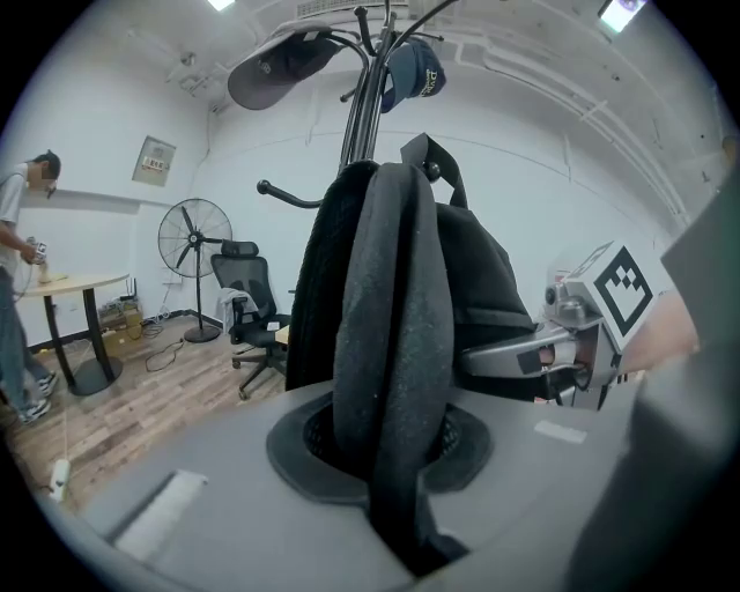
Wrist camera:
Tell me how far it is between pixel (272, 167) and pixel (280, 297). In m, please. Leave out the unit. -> 1.29
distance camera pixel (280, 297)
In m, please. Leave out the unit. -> 1.50
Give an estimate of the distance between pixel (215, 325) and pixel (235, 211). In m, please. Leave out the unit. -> 1.35
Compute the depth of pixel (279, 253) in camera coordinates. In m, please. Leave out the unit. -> 1.45
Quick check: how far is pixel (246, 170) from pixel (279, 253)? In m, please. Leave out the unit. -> 1.06
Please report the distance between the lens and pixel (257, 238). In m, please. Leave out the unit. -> 1.46
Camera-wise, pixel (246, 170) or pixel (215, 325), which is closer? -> pixel (246, 170)
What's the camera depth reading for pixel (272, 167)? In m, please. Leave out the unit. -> 1.34
